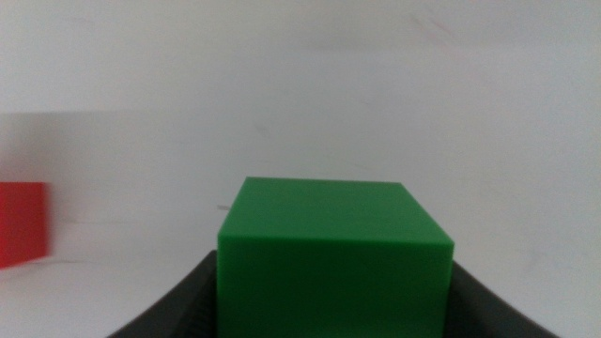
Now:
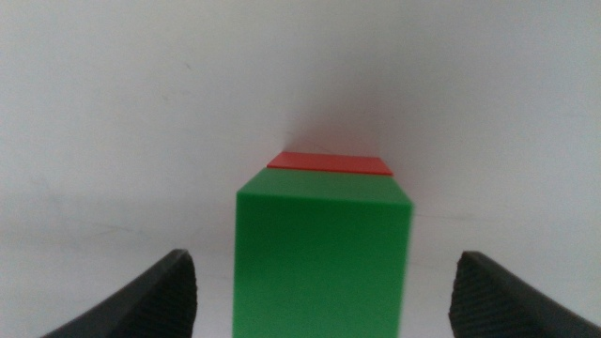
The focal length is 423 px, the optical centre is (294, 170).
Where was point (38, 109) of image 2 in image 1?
out of view
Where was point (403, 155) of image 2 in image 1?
[67, 181]
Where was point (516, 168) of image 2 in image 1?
[146, 187]
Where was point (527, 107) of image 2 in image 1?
[149, 144]
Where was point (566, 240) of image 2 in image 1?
[187, 237]
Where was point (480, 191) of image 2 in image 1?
[123, 205]
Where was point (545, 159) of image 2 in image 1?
[165, 179]
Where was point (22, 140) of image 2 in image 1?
out of view
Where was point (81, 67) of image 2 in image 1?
out of view
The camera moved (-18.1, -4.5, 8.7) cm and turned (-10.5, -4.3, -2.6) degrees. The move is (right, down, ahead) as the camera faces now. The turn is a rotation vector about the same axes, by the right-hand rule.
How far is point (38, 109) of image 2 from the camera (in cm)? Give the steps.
In image 1: out of view, so can't triangulate
Depth by eye ≈ 21.4 cm
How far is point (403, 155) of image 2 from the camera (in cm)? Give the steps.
In image 1: (67, 181)
Lens distortion: small
Corrected for the turn = (67, 181) rotated by (10.5, 4.3, 2.6) degrees = (105, 94)
Shift in x = 105 - 403 = -298 px
Pixels from centre = 105 - 294 = -189 px
Depth = (focal length * move right - pixels from centre * move ahead) / shift = (423 * (-18.1) - (-189) * 8.7) / (-298) = (-7656.3 - (-1644.3)) / (-298) = -6012 / (-298) = 20.2 cm
